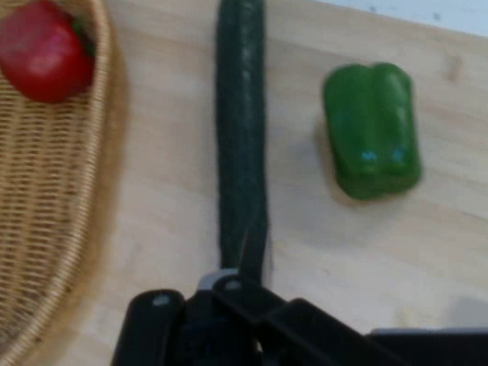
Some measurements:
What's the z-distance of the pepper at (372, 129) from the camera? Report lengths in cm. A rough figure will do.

about 35 cm

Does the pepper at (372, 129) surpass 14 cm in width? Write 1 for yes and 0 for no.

0

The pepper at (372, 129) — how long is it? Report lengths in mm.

about 89 mm

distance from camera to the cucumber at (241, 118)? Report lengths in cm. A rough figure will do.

about 40 cm

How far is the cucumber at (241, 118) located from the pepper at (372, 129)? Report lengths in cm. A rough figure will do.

about 10 cm

